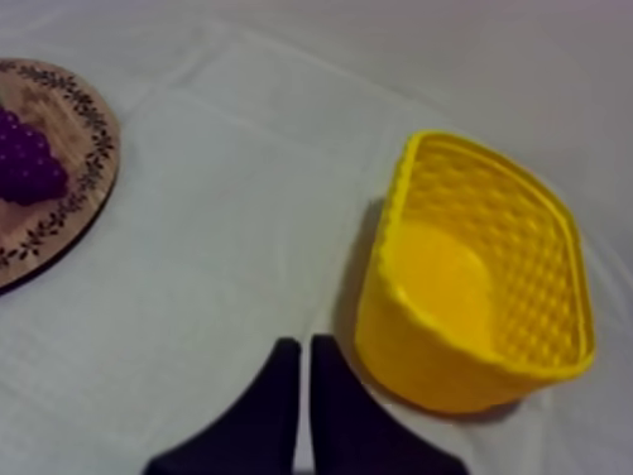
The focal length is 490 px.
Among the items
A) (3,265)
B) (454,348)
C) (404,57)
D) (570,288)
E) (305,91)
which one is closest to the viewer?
(454,348)

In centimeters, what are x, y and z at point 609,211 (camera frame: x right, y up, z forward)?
(43.8, 3.9, 64.0)

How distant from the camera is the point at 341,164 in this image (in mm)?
495

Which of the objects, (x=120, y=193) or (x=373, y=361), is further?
(x=120, y=193)

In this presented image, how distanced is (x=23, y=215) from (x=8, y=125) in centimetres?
7.4

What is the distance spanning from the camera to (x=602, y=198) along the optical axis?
25.04 inches

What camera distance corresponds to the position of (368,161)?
20.17 inches

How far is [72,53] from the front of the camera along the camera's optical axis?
1.555 feet

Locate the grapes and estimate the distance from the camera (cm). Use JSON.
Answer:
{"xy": [12, 156], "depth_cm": 32.1}

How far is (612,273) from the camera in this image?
0.550 meters

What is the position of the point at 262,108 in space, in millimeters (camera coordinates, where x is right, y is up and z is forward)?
(-58, 138, 512)

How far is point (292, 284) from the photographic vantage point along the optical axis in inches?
15.24

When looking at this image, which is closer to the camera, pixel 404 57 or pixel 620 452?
pixel 620 452

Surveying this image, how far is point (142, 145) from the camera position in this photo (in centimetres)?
42.5

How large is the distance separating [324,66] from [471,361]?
1.484ft

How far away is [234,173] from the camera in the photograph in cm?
44.0

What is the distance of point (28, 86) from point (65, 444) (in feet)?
1.150

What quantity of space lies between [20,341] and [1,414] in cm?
5.4

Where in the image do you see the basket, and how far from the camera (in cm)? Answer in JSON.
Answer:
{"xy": [482, 292], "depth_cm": 45.0}
